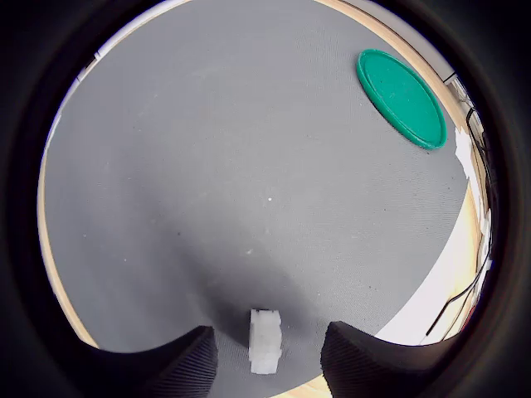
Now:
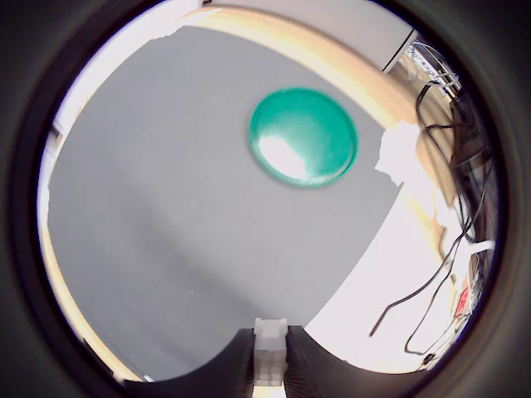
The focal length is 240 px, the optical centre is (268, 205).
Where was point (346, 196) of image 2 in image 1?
[440, 169]
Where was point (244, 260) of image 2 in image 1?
[349, 211]
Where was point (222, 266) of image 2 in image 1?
[316, 214]
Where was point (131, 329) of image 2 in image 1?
[114, 302]
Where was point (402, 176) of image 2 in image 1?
[467, 171]
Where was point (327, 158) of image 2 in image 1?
[427, 125]
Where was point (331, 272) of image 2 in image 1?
[426, 249]
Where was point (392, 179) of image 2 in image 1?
[464, 170]
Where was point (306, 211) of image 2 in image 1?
[415, 169]
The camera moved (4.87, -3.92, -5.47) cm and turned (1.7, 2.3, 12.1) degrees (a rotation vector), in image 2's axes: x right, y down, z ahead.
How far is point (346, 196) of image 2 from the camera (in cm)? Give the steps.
Match in image 1: (440, 169)
Lens distortion: too large to triangulate
Estimated depth ≈ 17.0 cm
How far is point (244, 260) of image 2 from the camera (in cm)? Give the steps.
Match in image 1: (349, 211)
Lens distortion: too large to triangulate
Estimated depth ≈ 15.8 cm
